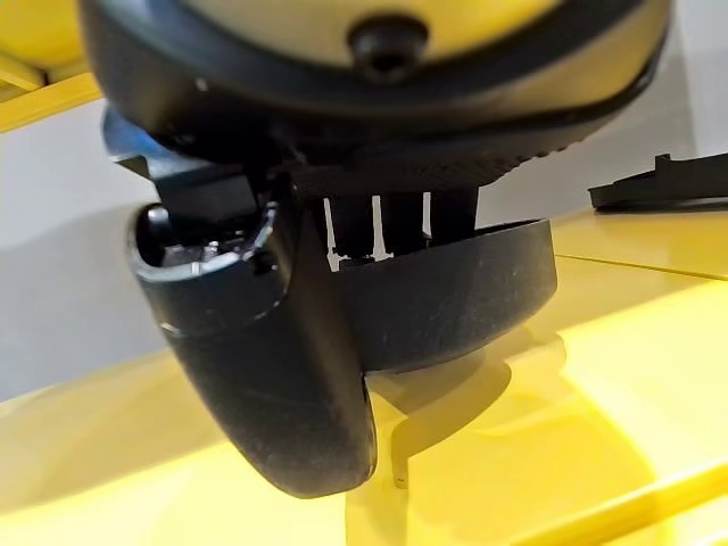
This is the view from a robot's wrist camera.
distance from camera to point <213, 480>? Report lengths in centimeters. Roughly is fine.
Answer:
15
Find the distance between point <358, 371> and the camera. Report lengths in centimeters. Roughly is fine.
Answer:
9
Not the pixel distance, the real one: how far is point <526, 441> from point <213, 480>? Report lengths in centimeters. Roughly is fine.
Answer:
13
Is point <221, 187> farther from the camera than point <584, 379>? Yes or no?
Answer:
no
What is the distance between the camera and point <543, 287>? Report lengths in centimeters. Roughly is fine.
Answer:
10
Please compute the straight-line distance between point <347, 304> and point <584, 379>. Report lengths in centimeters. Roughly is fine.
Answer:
11
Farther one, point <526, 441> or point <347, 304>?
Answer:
point <526, 441>
